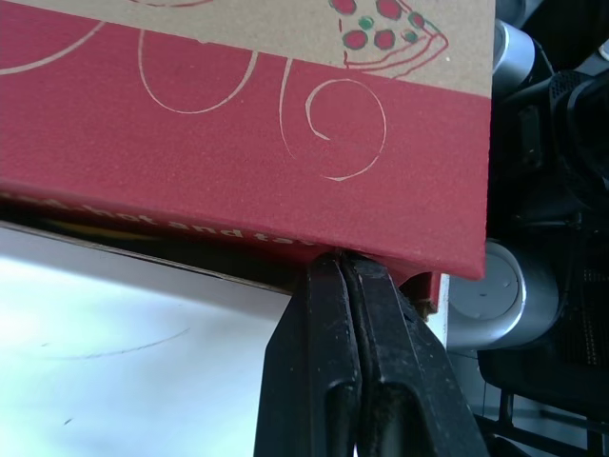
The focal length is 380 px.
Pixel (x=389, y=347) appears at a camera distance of 6.1 centimetres.
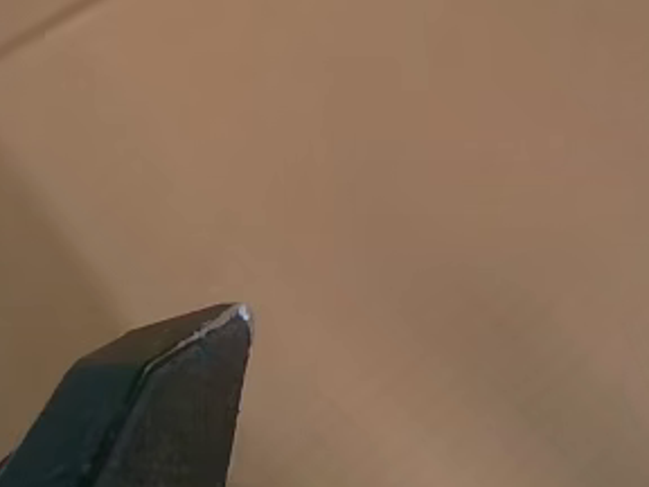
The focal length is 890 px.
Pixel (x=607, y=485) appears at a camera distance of 15.7 centimetres.
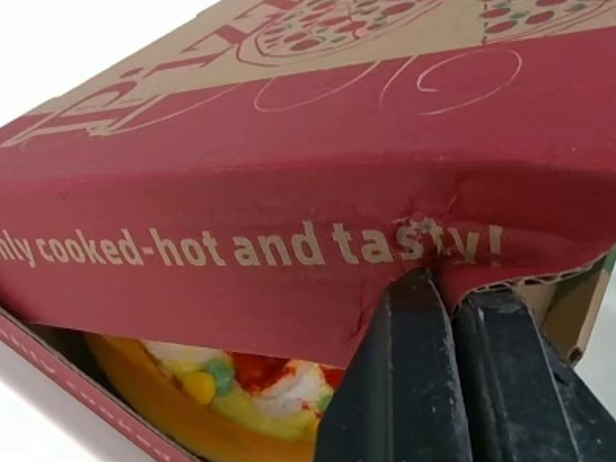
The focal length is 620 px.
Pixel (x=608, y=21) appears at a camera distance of 10.4 centimetres.
